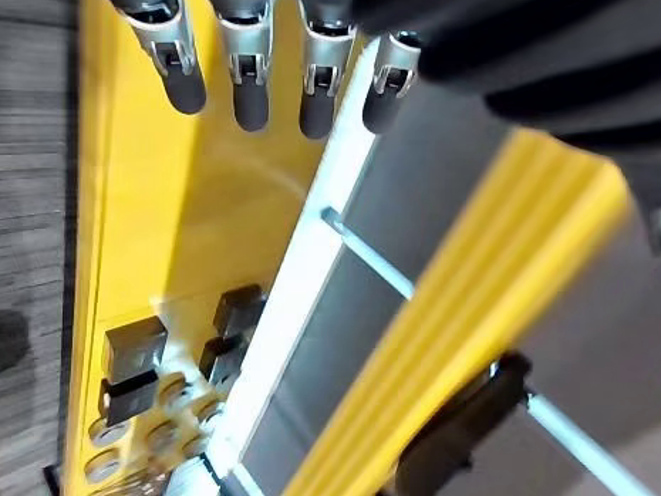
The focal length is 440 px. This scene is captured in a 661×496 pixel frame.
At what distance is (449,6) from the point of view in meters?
0.064

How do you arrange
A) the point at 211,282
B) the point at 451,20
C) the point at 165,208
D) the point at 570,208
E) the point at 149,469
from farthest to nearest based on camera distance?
the point at 149,469
the point at 211,282
the point at 165,208
the point at 570,208
the point at 451,20

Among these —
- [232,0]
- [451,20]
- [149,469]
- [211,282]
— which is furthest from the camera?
[149,469]

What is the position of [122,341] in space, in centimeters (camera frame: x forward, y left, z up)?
(74.7, 36.3, -16.4)

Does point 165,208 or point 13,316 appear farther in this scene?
point 13,316

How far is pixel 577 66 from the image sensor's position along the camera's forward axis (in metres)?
0.070

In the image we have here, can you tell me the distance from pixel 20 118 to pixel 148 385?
1.698 ft

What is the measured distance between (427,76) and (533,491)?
3.852 ft

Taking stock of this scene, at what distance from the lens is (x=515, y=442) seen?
1.040 metres

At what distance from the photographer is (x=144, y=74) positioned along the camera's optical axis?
505mm

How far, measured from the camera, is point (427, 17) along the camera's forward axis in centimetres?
6.7

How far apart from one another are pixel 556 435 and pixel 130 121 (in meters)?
1.004

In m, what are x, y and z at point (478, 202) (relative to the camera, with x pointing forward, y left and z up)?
(0.254, -0.081, 0.025)

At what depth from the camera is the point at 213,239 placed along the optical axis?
2.440 ft

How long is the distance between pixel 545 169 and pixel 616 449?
91.2 centimetres

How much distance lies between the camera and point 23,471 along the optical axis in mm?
1092

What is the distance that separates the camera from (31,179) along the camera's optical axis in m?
0.710

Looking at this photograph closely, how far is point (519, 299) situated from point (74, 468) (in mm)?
956

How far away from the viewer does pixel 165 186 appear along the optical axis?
620 millimetres

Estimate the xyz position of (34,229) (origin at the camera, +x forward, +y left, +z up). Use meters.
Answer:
(0.760, 0.533, 0.034)

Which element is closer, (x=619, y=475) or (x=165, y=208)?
(x=165, y=208)

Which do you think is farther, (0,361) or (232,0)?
(0,361)

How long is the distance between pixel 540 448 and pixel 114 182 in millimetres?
1003
